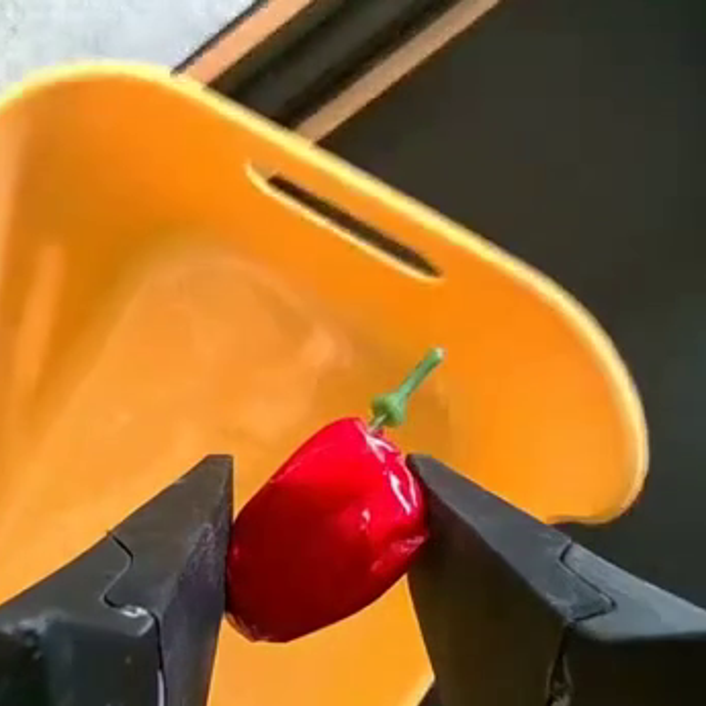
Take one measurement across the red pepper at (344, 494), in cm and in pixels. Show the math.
Physical span ≈ 2.3 cm
Edge pixels: (298, 448), (413, 562)
Span in the image = √((413 - 298)² + (562 - 448)²) = 162 px
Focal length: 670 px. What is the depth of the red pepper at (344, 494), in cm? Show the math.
Distance from the camera = focal length × physical span / span in the image = 670 × 2.3 / 162 = 9.5 cm
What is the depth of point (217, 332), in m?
0.205
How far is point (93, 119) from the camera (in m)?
0.144
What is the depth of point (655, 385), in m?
0.189
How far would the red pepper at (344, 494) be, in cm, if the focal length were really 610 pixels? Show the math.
Distance from the camera = focal length × physical span / span in the image = 610 × 2.3 / 162 = 8.7 cm
